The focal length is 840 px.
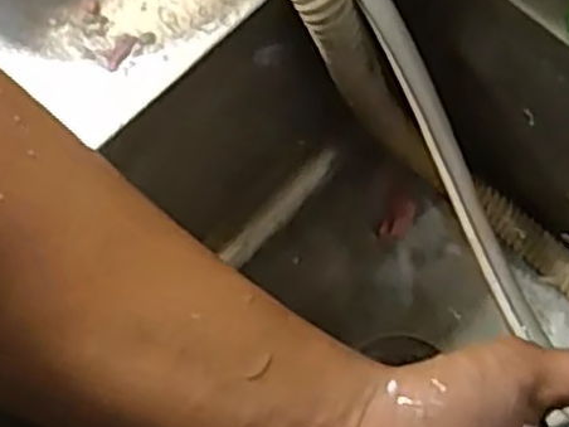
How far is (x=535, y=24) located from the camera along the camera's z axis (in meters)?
0.475

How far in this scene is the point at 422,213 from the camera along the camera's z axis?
0.740 meters

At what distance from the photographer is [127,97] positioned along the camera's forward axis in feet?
1.623

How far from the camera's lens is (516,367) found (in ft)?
1.017

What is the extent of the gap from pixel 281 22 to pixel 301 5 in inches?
1.21

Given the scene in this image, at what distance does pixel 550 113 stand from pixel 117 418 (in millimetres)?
354

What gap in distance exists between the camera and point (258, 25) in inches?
19.97

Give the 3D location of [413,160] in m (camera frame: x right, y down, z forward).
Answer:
(0.101, -0.041, 0.651)

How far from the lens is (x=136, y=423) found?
314 mm

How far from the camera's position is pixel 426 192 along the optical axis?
72.8 centimetres

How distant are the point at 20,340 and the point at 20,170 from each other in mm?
56

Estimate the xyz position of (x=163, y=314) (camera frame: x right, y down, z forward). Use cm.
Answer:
(-4.0, 3.4, 30.9)

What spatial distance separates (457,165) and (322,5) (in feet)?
0.445

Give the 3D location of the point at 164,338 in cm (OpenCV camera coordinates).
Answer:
(-4.0, 4.2, 30.8)

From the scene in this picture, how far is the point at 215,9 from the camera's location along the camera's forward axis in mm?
498

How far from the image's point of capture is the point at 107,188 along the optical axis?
1.034ft

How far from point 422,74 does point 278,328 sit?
24.6cm
